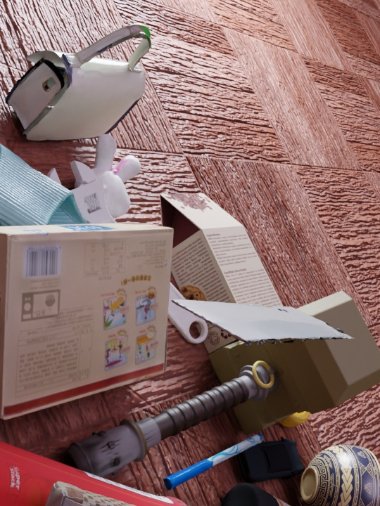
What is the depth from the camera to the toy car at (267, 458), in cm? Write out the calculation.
Edge pixels: (239, 466), (299, 456)
Actual span across the line of sight: about 7.1 cm
Span in pixels = sqrt((299 - 239)^2 + (466 - 456)^2) = 61 px
Focal length: about 650 px
Depth = focal length * actual span / span in pixels = 650 * 7.1 / 61 = 75.7 cm
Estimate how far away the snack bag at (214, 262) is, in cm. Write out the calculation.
Edge pixels: (162, 193), (233, 341)
Actual span across the line of sight: about 21.2 cm
Span in pixels = sqrt((233 - 162)^2 + (341 - 193)^2) = 164 px
Depth = focal length * actual span / span in pixels = 650 * 21.2 / 164 = 84.0 cm
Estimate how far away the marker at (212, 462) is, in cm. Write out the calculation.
Edge pixels: (165, 485), (261, 434)
Actual span across the line of sight: about 11.6 cm
Span in pixels = sqrt((261 - 165)^2 + (485 - 434)^2) = 109 px
Depth = focal length * actual span / span in pixels = 650 * 11.6 / 109 = 69.2 cm
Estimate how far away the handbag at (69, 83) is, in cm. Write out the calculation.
Edge pixels: (13, 109), (145, 71)
Actual span across the line of sight: about 16.0 cm
Span in pixels = sqrt((145 - 13)^2 + (109 - 71)^2) = 137 px
Depth = focal length * actual span / span in pixels = 650 * 16.0 / 137 = 75.9 cm
